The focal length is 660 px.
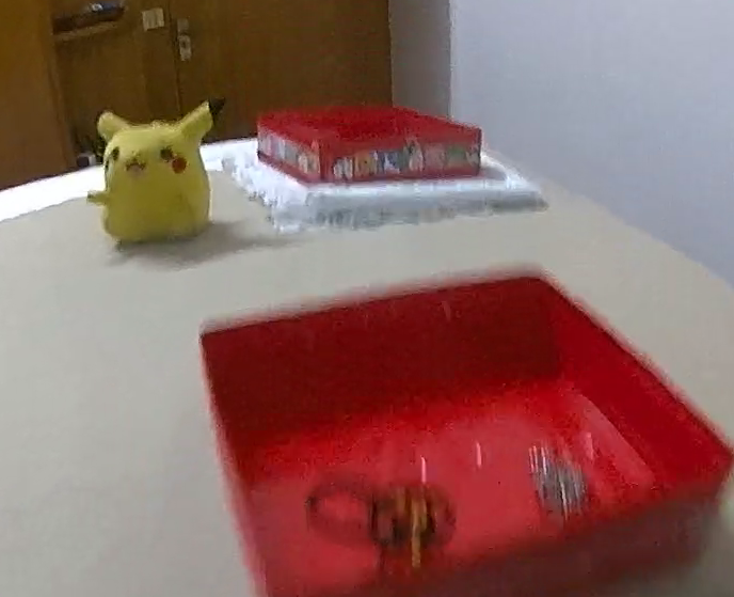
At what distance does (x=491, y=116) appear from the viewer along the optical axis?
7.016 ft

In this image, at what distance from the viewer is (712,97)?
47.86 inches

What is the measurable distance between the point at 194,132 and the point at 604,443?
54.5 centimetres

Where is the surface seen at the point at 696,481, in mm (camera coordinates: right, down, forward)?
(161, 79, 280)

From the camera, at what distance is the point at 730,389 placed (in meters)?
0.47

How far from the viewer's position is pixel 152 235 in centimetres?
72.9

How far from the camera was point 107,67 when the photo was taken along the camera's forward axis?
2141mm

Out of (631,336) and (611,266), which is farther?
(611,266)

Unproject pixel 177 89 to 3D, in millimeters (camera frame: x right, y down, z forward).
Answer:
(-757, -906, 2572)

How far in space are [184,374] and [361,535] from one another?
214 millimetres

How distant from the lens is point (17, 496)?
1.204ft

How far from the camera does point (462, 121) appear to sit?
233.0 centimetres

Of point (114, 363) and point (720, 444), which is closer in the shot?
point (720, 444)

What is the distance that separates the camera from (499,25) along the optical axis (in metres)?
1.95

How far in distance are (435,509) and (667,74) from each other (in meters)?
1.33

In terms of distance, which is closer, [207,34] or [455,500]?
[455,500]

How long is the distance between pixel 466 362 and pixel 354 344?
87 millimetres
